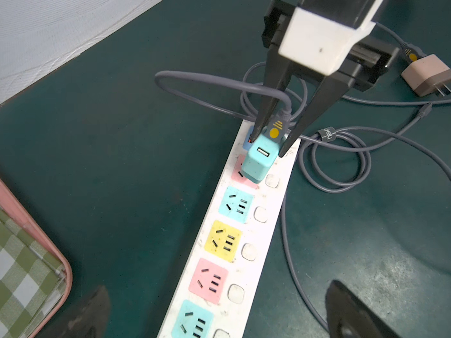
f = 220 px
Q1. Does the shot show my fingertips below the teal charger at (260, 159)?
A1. Yes.

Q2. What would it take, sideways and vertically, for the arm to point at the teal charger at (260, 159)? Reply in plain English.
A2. Relative to where the gripper currently aims, the teal charger at (260, 159) lies 5.1 centimeters to the right and 0.9 centimeters up.

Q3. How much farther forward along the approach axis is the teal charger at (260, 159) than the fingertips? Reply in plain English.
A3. The remaining forward travel before the fingers are even with the teal charger at (260, 159) is 12.9 centimeters.

